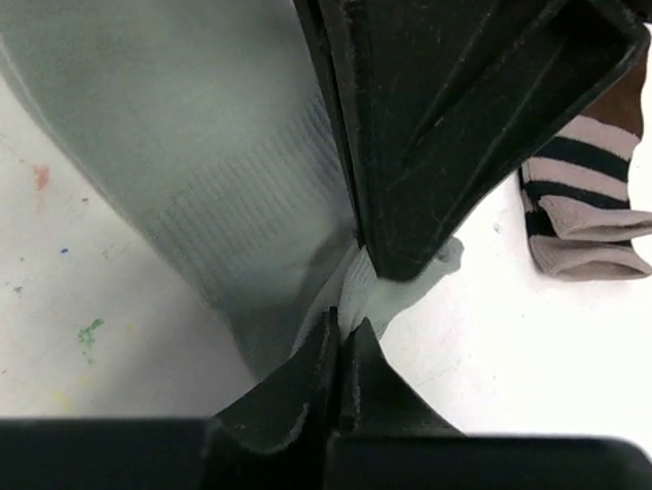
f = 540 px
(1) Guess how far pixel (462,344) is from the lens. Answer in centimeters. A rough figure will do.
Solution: Roughly 19 cm from the viewpoint.
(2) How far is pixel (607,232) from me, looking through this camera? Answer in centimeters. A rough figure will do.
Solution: I'd estimate 21 cm.
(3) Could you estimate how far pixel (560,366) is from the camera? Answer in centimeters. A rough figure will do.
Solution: Somewhere near 21 cm.
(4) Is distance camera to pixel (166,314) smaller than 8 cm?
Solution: no
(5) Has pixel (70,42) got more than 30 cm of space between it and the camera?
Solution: no
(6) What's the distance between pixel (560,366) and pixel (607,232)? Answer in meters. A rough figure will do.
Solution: Estimated: 0.06 m.
